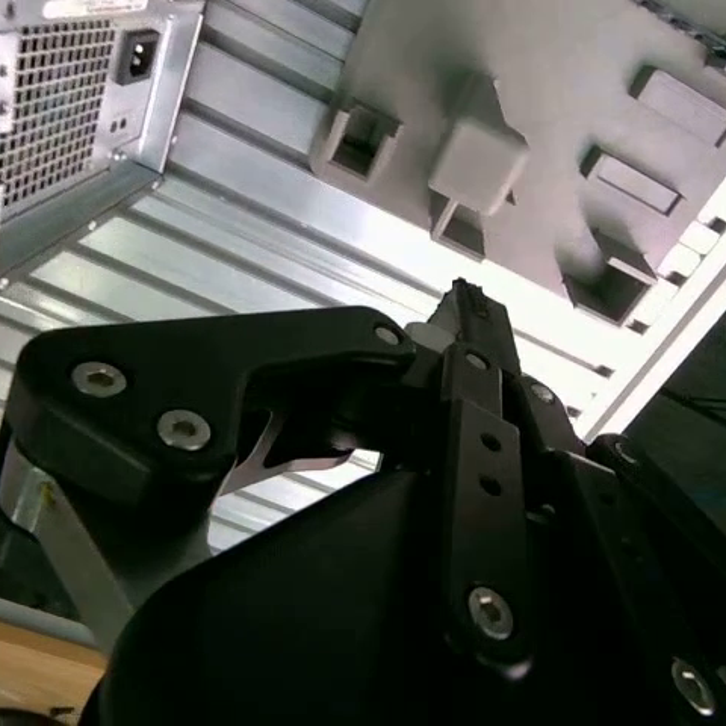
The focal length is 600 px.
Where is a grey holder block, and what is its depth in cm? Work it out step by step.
Pixel: (614, 294)
Opposite edges: (590, 310), (630, 247)
Apparent span = sqrt((630 - 590)**2 + (310 - 247)**2) = 75 px
Actual span ~ 4.3 cm
Distance from the camera = focal length * actual span / apparent span = 600 * 4.3 / 75 = 34.4 cm
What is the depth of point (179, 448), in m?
0.073
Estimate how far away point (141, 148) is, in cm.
33.8
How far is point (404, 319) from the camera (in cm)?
40.5
